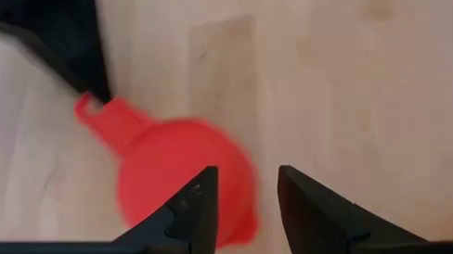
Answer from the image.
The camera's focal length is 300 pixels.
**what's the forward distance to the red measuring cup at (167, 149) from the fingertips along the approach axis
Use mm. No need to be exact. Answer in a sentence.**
Moving straight along its axis, the tool tip reaches the level of the red measuring cup at (167, 149) after 42 millimeters.

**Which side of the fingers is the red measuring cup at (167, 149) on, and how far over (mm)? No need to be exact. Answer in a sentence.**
The lateral offset of the red measuring cup at (167, 149) from the gripper fingertips is 39 millimeters to the left.

